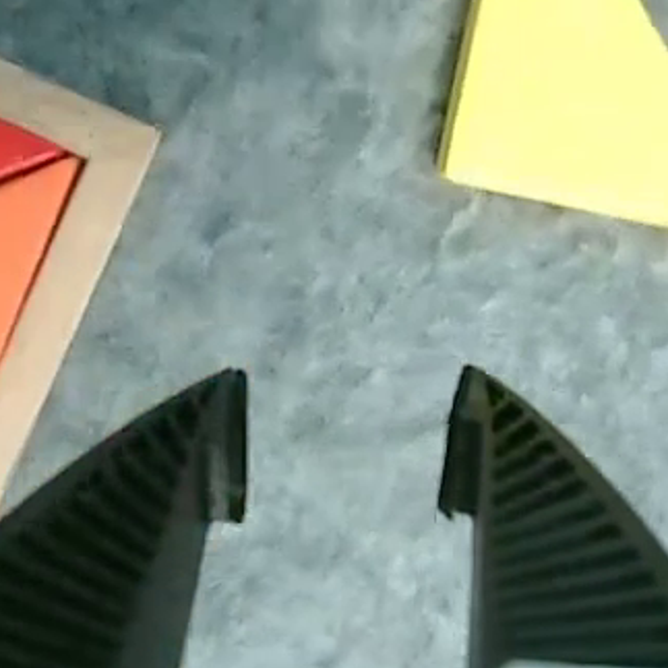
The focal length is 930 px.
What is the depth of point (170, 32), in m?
0.179
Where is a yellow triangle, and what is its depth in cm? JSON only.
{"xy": [569, 92], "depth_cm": 18.2}
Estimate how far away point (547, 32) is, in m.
0.181
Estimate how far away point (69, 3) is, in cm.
17.7
